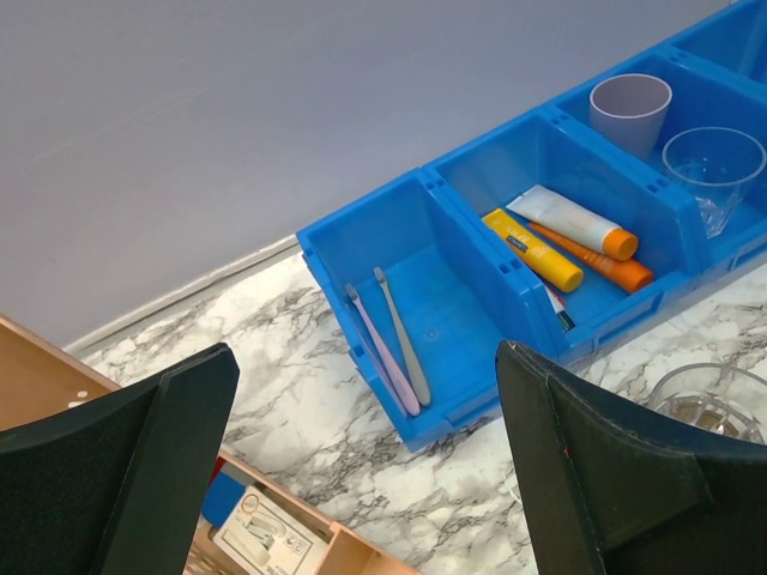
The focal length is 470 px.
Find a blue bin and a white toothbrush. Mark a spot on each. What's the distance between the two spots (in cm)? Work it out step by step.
Blue bin: at (464, 300), depth: about 52.1 cm
White toothbrush: at (420, 382), depth: about 46.9 cm
Offset in the image plane: about 9.7 cm
Depth offset = 52.1 - 46.9 = 5.2 cm
Distance = sqrt(offset in the image plane^2 + depth offset^2) = sqrt(9.7^2 + 5.2^2) = 11.0 cm
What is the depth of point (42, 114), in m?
0.462
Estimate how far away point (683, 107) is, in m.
0.515
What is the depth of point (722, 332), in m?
0.433
